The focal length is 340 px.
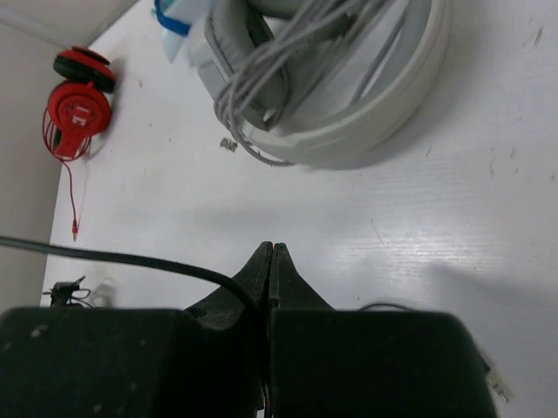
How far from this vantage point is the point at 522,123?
188mm

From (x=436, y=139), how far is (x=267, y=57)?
12.5cm

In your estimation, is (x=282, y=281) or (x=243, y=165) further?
(x=243, y=165)

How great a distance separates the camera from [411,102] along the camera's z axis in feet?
0.68

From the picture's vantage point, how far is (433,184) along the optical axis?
0.703 ft

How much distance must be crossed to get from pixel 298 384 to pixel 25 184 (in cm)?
91.1

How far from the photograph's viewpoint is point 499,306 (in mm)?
182

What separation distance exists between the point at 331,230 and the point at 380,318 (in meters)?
0.23

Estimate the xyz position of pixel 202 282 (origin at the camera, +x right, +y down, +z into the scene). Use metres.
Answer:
(-0.085, 0.078, 0.348)

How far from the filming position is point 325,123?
212 millimetres

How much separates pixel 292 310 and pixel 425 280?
19.6cm

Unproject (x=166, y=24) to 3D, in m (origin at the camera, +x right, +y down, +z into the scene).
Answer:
(-0.138, -0.210, 0.391)

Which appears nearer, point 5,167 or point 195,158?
point 195,158

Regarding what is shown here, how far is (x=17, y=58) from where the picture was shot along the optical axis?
745 millimetres

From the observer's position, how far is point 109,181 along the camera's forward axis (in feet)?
1.78

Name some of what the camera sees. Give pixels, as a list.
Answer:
- cable (131, 259)

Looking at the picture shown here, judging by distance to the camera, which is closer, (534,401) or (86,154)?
(534,401)

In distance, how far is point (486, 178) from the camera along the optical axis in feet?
0.64
